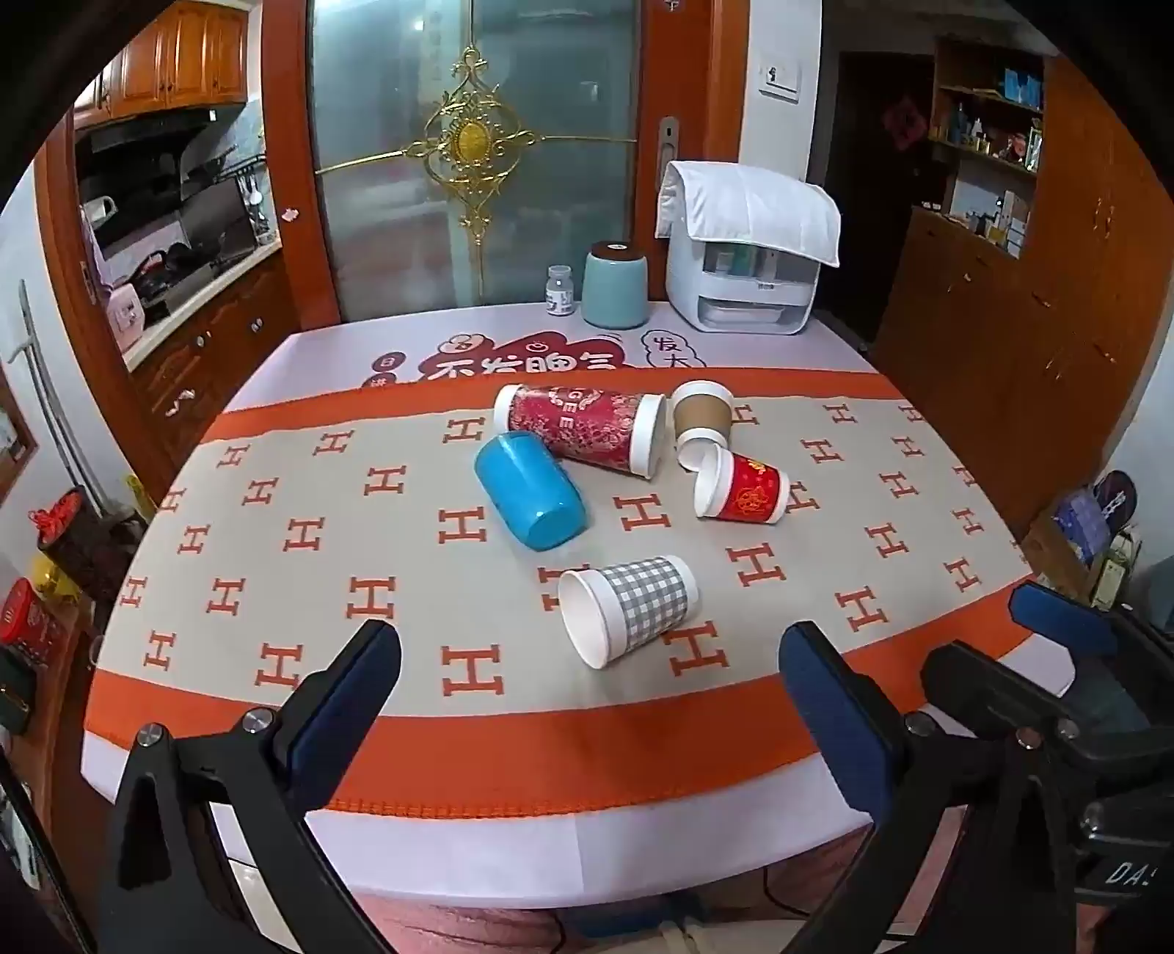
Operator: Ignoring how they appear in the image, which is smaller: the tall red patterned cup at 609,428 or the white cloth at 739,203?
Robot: tall red patterned cup
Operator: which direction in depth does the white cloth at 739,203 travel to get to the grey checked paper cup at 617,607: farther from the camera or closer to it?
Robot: closer
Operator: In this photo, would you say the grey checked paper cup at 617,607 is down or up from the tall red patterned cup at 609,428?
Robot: down
